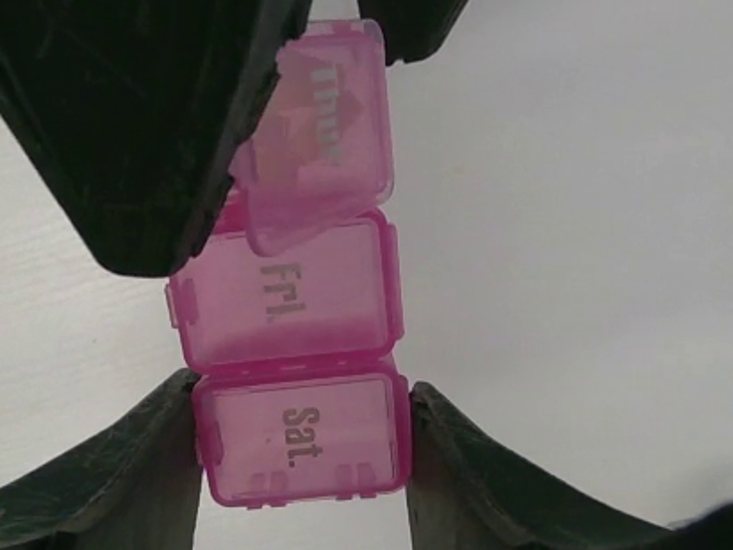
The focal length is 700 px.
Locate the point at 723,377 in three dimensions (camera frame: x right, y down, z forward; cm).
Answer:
(17.3, 5.0, 34.9)

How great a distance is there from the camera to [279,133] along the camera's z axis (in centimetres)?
11.4

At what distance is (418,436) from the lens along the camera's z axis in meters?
0.122

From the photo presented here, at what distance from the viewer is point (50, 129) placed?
74 mm

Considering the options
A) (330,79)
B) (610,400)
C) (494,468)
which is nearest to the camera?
(494,468)

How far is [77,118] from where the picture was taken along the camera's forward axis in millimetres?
72

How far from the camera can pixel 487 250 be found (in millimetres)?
320

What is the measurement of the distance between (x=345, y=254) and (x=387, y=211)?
0.194m

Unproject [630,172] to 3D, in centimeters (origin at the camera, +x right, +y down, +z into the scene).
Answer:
(11.9, -4.6, 32.8)

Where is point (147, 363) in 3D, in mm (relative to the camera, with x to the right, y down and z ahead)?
(-96, 39, 299)

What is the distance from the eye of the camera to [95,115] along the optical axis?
0.070 m

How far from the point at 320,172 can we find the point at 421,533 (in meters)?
0.063

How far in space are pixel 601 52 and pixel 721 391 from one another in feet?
0.566

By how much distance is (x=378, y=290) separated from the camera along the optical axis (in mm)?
120

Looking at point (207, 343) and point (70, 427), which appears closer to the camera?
point (207, 343)

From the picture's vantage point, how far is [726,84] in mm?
331

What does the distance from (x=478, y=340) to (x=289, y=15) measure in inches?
10.79

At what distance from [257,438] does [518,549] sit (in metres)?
0.072

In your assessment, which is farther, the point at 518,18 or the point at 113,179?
the point at 518,18

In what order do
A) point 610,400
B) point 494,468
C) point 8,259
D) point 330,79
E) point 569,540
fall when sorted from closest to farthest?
point 569,540, point 494,468, point 330,79, point 8,259, point 610,400

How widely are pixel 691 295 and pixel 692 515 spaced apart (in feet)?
0.367

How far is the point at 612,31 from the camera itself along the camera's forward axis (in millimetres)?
319
